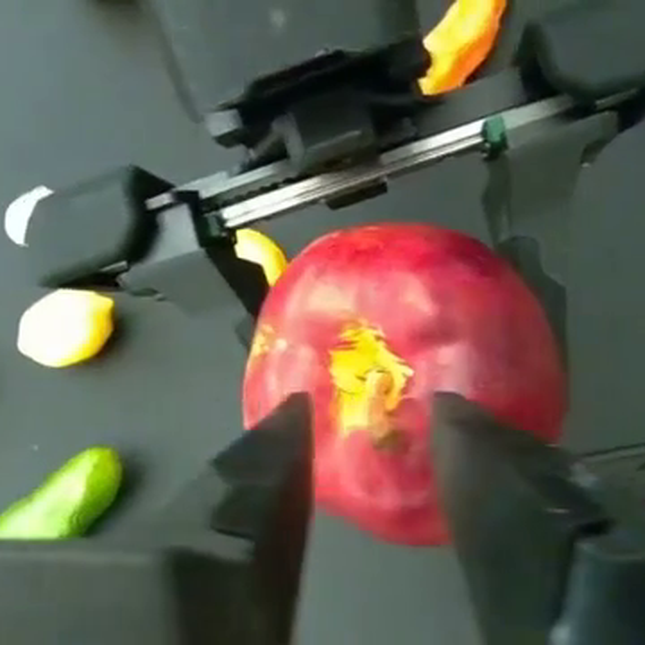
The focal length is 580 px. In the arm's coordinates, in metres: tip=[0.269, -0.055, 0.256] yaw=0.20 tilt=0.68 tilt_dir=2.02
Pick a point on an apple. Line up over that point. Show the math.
Apple: at (373, 455)
Spot straight below the gripper: (380, 437)
Gap right in the image: about -0.002 m
Gap up in the image: about -0.004 m
Image right, in the arm's axes = (cos(yaw), sin(yaw)) = (cos(0.20), sin(0.20)) = (0.980, 0.199)
Image up, in the arm's axes = (-sin(yaw), cos(yaw)) = (-0.199, 0.980)
Move = gap right * image right + gap up * image up = -0.002 * (0.980, 0.199) + (-0.004) * (-0.199, 0.980) = (-0.001, -0.004) m
New position = tip + move = (0.269, -0.055) + (-0.001, -0.004) = (0.268, -0.059) m
Distance to move = sqrt((-0.001)^2 + (-0.004)^2) = 0.004 m
Already lined up (within 0.02 m)? 0.004 < 0.02, so yes
